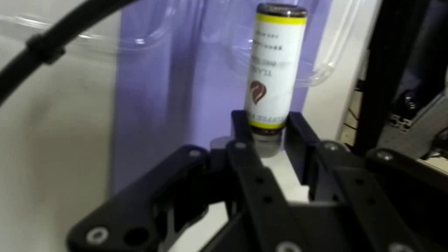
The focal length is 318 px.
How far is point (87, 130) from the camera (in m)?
0.239
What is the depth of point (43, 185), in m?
0.234
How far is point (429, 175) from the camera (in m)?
0.110
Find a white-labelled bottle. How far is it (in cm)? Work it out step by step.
Location: (276, 65)
Endpoints: (263, 157), (282, 4)
Size in pixels = sqrt((282 - 263)**2 + (157 - 4)**2) = 154 px
Actual size ~ 7.8 cm
Depth = focal length * actual size / size in pixels = 318 * 7.8 / 154 = 16.1 cm
